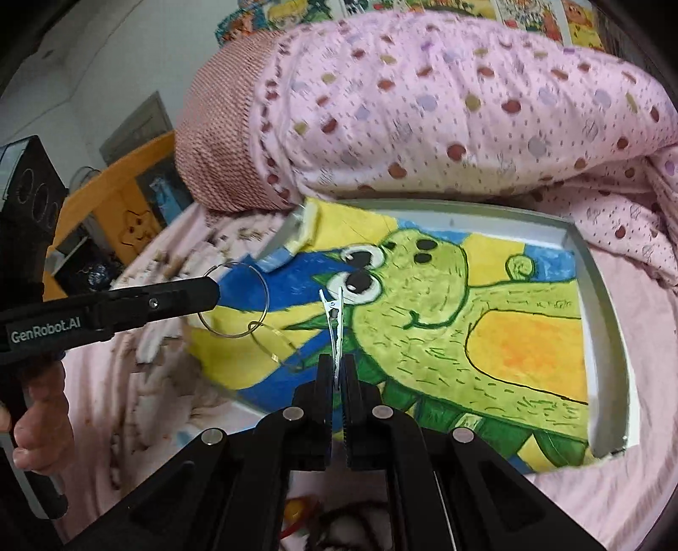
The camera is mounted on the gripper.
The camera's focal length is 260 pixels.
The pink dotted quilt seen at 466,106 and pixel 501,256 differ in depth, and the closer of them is the pink dotted quilt seen at 466,106.
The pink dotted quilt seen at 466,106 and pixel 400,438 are twenty-six centimetres apart.
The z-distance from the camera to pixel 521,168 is eighteen centimetres.
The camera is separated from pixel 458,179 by twenty-two centimetres.
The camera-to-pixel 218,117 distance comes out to thirty centimetres.
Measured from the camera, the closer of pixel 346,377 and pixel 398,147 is pixel 346,377.
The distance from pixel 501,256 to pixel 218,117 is forty-two centimetres.
